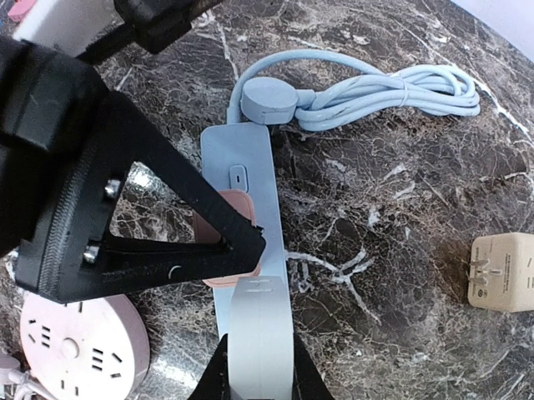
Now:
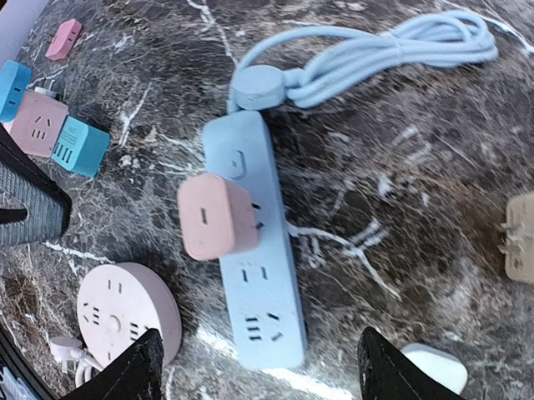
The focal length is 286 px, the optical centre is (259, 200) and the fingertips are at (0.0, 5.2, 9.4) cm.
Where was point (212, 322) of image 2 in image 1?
[186, 347]
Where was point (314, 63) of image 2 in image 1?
[330, 90]
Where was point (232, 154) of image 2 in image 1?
[237, 168]
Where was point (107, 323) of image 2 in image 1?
[61, 347]
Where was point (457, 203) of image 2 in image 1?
[433, 239]
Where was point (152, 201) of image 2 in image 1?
[120, 205]
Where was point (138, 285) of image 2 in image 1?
[105, 305]
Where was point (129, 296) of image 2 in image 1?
[93, 317]
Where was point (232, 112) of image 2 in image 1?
[233, 121]
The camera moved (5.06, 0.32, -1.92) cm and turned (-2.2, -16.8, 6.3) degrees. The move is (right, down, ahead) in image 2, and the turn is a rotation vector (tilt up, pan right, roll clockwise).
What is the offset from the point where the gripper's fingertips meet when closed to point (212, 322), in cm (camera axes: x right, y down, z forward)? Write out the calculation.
Match in image 1: (186, 347)
Lens distortion: large, but it mostly cancels out here
Corrected for the turn = (186, 347) rotated by (2.2, 16.8, -6.3) degrees = (287, 333)
Shift in x = 287 − 212 = 75 px
Pixels from centre = 287 − 259 = 28 px
Depth = (focal length × move right − pixels from centre × move ahead) / shift = (286 × 5.06 − 28 × (-1.92)) / 75 = (1447.16 − (-53.76)) / 75 = 1500.92 / 75 = 20.0 cm
Right of the camera ≈ -3.5 cm
Down from the camera ≈ 9.2 cm
From the fingertips = (right, down, depth) − fingertips = (-3.5, 9.2, 20.0) − (0.0, 5.2, 9.4) = (-3.5, 4.0, 10.6) cm
If I closed now, would that point be between the fingertips? no
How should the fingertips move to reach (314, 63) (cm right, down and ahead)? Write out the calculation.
Match in image 1: (330, 90)
Lens distortion: large, but it mostly cancels out here
Corrected for the turn = (330, 90) rotated by (2.2, 16.8, -6.3) degrees = (415, 49)
Shift in x = 415 − 314 = 101 px
Pixels from centre = 415 − 259 = 156 px
Depth = (focal length × move right − pixels from centre × move ahead) / shift = (286 × 5.06 − 156 × (-1.92)) / 101 = (1447.16 − (-299.52)) / 101 = 1746.68 / 101 = 17.3 cm
Right of the camera ≈ 3.7 cm
Down from the camera ≈ -9.1 cm
From the fingertips = (right, down, depth) − fingertips = (3.7, -9.1, 17.3) − (0.0, 5.2, 9.4) = (3.7, -14.3, 7.9) cm
If I closed now, would that point be between the fingertips? no
